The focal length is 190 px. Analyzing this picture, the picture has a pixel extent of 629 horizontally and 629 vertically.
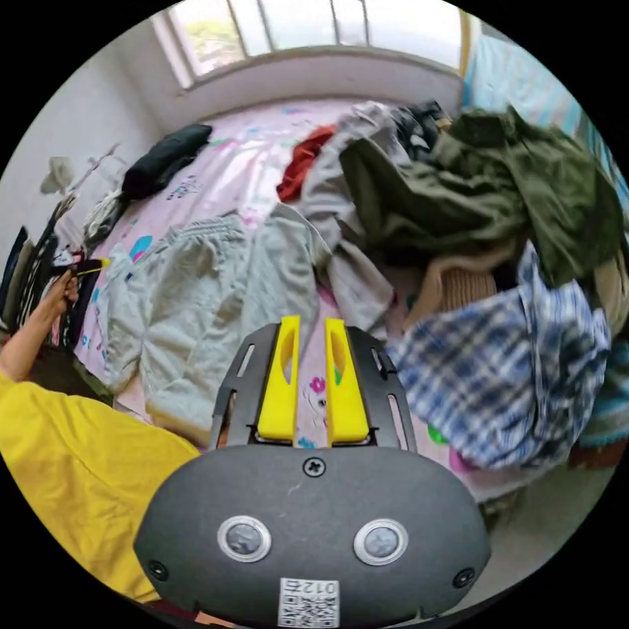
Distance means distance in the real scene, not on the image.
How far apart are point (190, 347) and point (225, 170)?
0.675 meters

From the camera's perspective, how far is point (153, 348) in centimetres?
36.8

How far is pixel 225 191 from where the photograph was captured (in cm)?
54.5

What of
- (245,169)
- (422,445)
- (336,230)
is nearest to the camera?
(422,445)

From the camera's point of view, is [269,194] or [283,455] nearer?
[283,455]

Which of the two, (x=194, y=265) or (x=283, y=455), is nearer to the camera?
(x=283, y=455)

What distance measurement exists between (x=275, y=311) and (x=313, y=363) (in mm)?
132

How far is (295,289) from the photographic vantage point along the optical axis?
0.403m

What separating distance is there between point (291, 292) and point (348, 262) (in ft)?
0.435

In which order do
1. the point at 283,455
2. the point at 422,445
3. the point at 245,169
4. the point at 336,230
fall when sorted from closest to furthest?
the point at 283,455 → the point at 422,445 → the point at 336,230 → the point at 245,169

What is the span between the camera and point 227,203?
525 millimetres

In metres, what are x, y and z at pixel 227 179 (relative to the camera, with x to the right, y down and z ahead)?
(-0.319, -0.501, 0.569)

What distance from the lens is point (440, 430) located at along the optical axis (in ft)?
0.933

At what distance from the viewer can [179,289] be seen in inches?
16.65

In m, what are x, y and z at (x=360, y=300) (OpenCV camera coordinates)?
(0.084, -0.027, 0.348)

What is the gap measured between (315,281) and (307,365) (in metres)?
0.176

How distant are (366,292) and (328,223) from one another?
18.0 cm

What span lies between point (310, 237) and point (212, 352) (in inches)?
13.13

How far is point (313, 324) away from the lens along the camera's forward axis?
374 mm

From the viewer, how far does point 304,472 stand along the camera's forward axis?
0.137 ft

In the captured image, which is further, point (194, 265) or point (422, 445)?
point (194, 265)

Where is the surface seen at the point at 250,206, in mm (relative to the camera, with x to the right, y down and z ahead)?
(-189, -322, 508)

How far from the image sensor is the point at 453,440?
0.883ft
